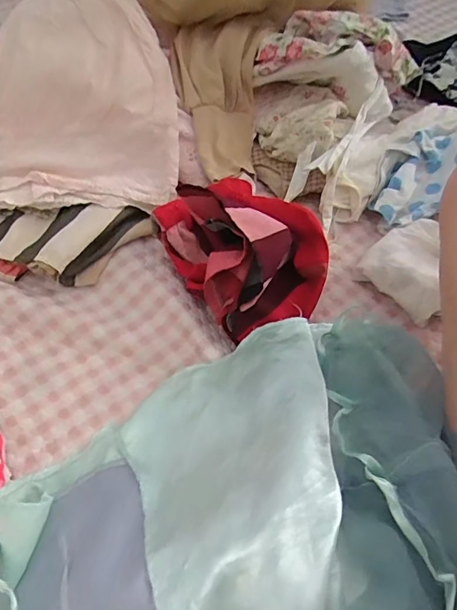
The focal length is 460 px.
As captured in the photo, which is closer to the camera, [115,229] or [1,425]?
[1,425]

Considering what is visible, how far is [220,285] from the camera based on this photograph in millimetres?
512

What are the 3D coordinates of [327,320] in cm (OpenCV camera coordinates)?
(12.2, 1.9, 56.4)

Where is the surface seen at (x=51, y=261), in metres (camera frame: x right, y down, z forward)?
(-0.205, -0.050, 0.529)

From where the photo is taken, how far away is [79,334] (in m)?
0.529

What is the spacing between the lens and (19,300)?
21.32 inches

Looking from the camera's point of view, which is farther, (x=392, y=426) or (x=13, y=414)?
(x=13, y=414)

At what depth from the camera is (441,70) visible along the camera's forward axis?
806 mm

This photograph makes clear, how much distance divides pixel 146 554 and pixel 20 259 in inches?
15.04

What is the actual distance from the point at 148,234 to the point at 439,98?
55.5cm

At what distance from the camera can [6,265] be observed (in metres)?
0.572

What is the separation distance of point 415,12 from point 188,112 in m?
0.612

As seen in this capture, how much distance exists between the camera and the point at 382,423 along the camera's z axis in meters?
0.414

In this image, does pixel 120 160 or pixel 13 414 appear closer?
pixel 13 414

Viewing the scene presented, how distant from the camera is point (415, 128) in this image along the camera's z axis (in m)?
0.684

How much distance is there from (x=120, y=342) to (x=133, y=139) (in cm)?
27.9

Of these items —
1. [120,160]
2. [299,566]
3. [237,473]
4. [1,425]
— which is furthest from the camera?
[120,160]

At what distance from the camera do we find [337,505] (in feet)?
1.100

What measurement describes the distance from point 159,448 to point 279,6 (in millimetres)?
610

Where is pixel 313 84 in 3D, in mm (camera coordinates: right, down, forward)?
(128, -333, 692)

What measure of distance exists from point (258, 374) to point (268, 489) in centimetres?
12.9

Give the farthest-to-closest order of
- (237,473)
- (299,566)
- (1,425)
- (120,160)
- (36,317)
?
(120,160), (36,317), (1,425), (237,473), (299,566)

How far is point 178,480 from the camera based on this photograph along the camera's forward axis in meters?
0.403
